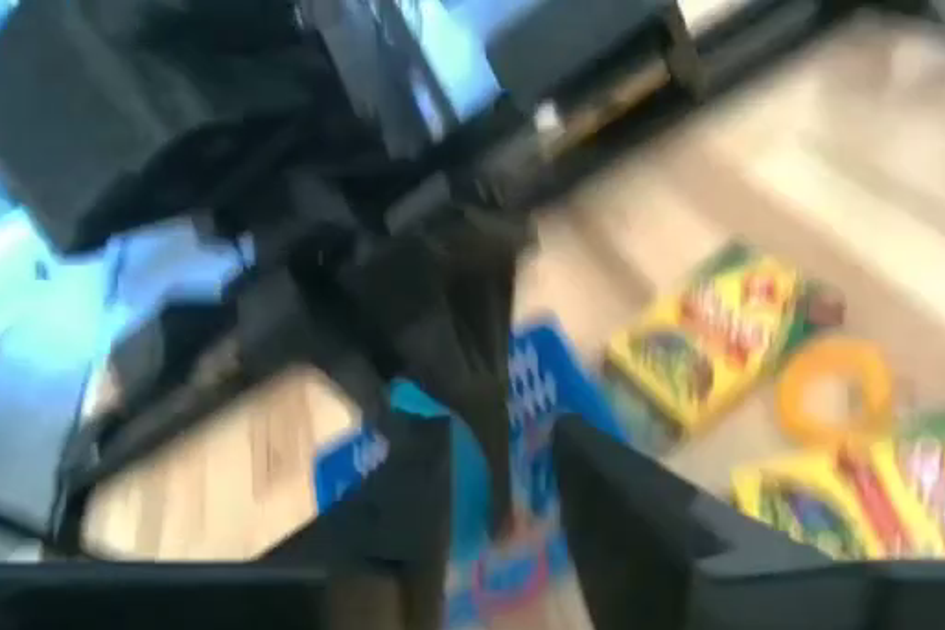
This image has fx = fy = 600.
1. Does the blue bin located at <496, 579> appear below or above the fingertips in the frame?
In the frame, the blue bin located at <496, 579> is below the fingertips.
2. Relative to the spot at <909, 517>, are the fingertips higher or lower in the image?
The fingertips are higher in the image.
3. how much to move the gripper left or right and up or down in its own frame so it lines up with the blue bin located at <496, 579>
Move the gripper 9 millimetres right and 140 millimetres down.
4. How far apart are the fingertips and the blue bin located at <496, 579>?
I estimate 184 millimetres.
